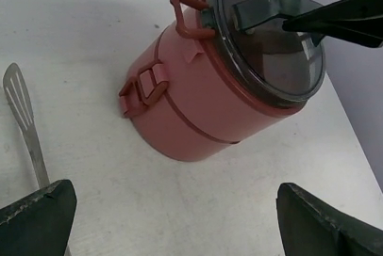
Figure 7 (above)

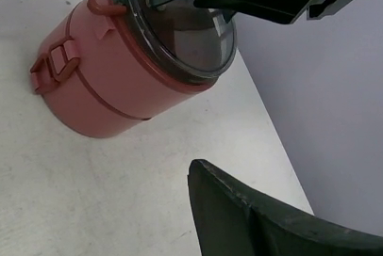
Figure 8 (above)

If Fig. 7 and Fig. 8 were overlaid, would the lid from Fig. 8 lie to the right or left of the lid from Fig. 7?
left
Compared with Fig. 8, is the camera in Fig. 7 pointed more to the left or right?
left
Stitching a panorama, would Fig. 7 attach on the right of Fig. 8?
no
